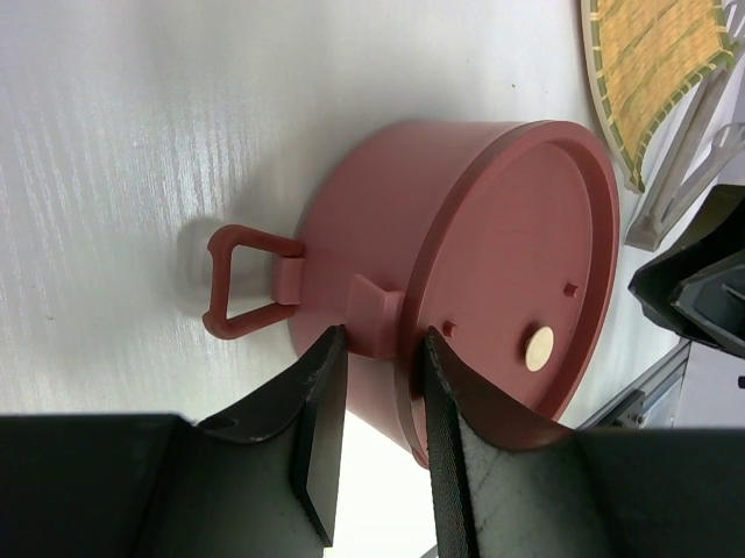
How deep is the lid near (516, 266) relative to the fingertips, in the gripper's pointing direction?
About 1.5in.

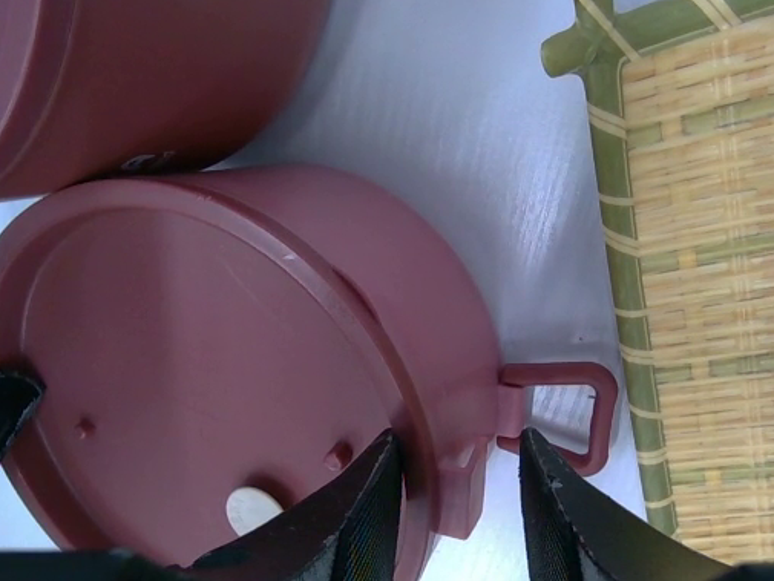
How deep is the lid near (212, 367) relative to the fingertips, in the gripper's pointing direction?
About 1.1in.

